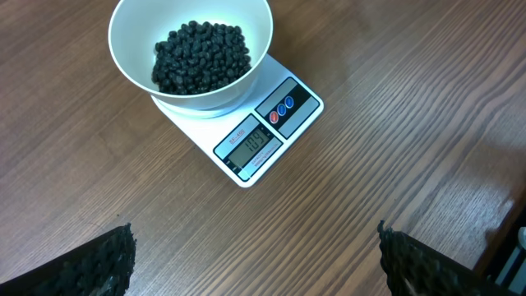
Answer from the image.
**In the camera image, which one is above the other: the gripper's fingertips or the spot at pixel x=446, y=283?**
The gripper's fingertips

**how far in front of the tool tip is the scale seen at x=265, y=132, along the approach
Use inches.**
9.1 inches

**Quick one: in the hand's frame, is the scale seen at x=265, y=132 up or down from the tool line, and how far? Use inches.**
Down: 2.1 inches

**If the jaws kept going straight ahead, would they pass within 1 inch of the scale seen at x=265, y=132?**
No

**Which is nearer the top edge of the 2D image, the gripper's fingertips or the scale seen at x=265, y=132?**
The scale seen at x=265, y=132

